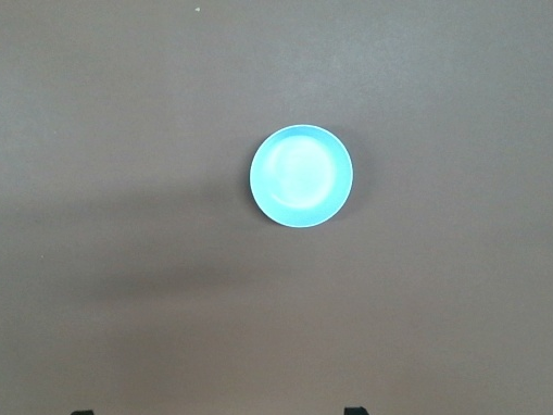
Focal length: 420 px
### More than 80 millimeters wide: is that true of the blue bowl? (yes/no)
Yes

